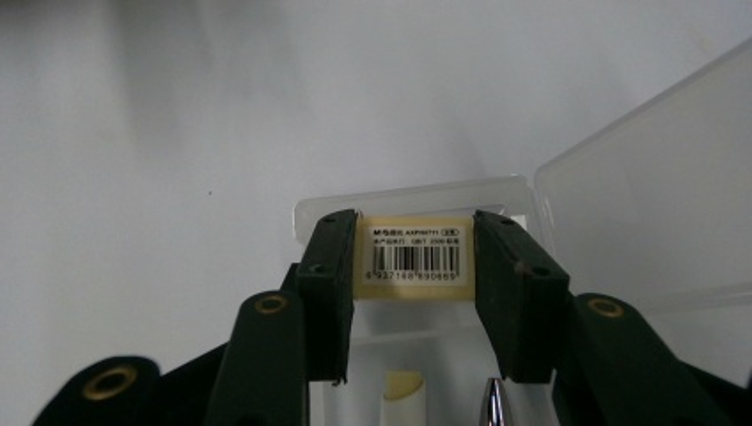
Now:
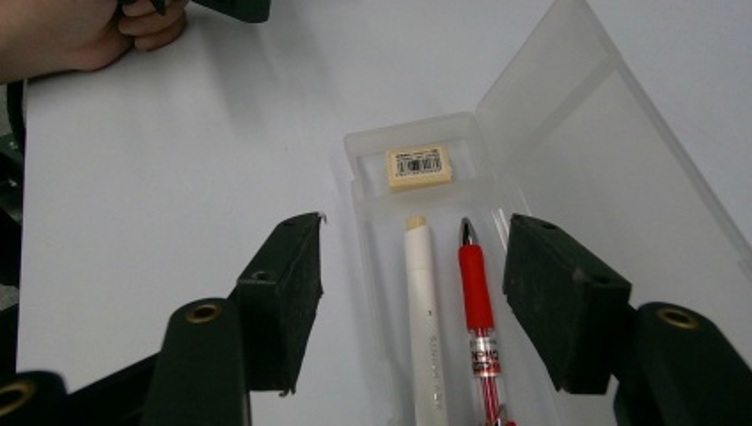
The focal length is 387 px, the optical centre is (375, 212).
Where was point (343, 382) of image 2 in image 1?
out of view
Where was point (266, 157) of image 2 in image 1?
[181, 205]
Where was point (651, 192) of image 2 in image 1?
out of view
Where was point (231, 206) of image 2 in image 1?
[115, 292]
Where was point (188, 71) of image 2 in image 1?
[79, 37]
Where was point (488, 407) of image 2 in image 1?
out of view
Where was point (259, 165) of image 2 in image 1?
[168, 221]
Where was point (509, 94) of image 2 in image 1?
[618, 180]
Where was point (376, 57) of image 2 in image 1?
[373, 39]
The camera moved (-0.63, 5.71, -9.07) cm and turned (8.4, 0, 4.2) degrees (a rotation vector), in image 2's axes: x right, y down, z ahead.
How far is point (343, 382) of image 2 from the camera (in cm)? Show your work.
Same point in image 1: out of view, so can't triangulate
Estimated depth: about 17.1 cm
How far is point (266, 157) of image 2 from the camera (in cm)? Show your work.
Same point in image 1: (181, 205)
Lens distortion: small
Corrected for the turn = (181, 205) rotated by (-8.4, 0, -4.2) degrees = (181, 276)
Disparity in y = 276 - 157 = 119 px
Pixels from centre = 276 - 212 = 64 px
Depth = (focal length * move down - pixels from centre * move ahead) / disparity = (387 * 5.71 - 64 * (-9.07)) / 119 = (2209.77 - (-580.48)) / 119 = 2790.25 / 119 = 23.4 cm
